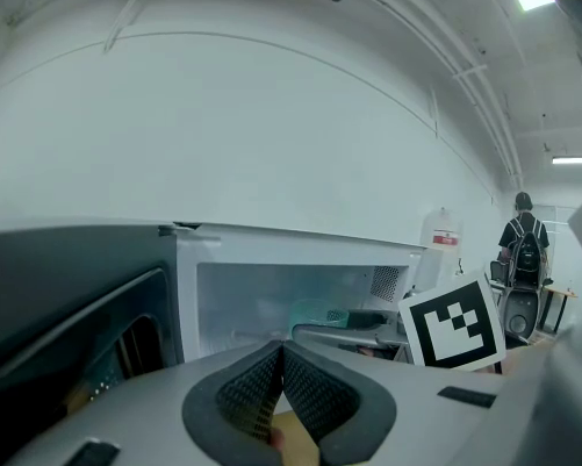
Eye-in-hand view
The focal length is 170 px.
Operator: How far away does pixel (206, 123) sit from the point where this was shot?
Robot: 65.1cm
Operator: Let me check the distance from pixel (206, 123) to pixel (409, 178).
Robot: 129.1cm
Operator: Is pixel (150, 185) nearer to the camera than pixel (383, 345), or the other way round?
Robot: Pixel (383, 345)
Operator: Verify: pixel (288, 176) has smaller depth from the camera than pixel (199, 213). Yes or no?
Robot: No
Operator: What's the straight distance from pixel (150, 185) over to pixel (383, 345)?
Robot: 83.7cm
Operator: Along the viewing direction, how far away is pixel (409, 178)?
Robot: 113.6cm
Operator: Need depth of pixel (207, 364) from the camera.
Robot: 6.3cm
